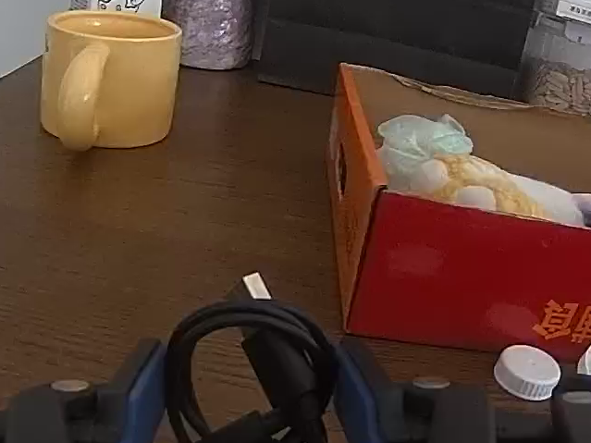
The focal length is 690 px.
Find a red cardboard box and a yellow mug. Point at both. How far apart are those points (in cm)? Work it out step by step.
Red cardboard box: at (428, 270), depth ≈ 28.2 cm
Yellow mug: at (109, 66), depth ≈ 43.1 cm
Difference in the image plane ≈ 19.9 cm
Depth difference = 43.1 - 28.2 = 14.9 cm
Total distance = √(difference in the image plane² + depth difference²) = √(19.9² + 14.9²) = 24.9 cm
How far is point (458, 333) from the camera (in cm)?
29.5
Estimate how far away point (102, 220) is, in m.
0.36
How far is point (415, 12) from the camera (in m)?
0.64
